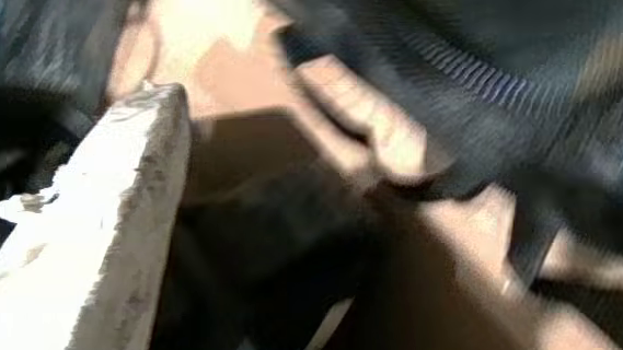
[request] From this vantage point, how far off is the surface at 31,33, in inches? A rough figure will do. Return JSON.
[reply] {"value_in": 27}
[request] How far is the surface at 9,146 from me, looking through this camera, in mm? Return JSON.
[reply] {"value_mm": 331}
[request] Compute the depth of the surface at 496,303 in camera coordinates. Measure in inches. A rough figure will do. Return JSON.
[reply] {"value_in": 17}
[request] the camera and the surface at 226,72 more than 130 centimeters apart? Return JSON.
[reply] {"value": false}
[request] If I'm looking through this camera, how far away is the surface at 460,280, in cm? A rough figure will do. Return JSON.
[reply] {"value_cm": 45}
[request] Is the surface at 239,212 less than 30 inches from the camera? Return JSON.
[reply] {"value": true}
